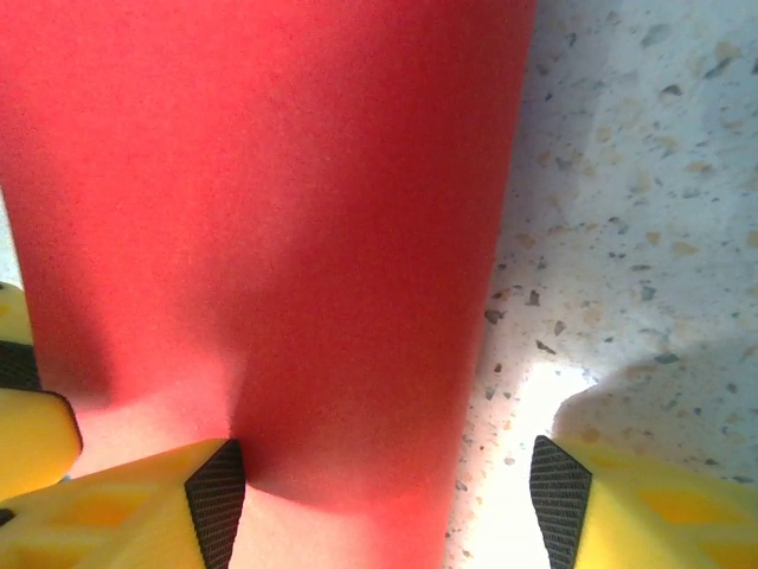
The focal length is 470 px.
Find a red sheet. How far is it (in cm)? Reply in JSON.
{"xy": [254, 189], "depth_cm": 7.3}
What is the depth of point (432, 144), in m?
0.07
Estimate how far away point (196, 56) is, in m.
0.07
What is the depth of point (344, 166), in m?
0.07
